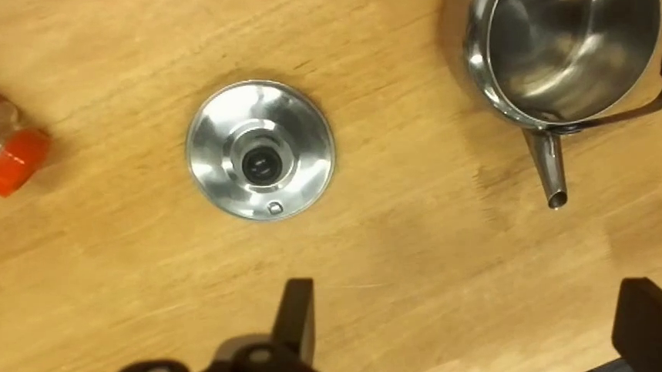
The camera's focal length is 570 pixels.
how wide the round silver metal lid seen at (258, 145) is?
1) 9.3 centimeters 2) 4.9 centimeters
1
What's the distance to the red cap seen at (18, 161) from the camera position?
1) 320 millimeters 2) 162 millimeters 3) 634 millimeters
1
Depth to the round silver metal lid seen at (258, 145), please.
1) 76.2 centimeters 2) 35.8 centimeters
2
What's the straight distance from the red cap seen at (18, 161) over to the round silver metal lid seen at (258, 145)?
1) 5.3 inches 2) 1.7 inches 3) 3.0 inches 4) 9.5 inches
1
